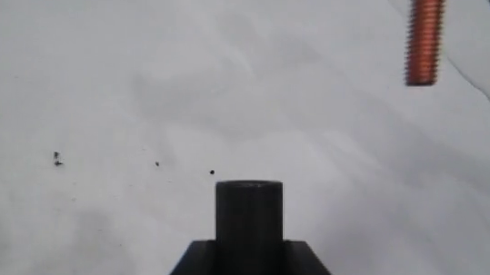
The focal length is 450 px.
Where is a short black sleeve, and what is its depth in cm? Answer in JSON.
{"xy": [250, 248], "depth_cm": 10.6}
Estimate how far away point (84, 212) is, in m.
0.25
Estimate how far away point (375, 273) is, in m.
0.32
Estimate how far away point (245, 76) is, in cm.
38.9
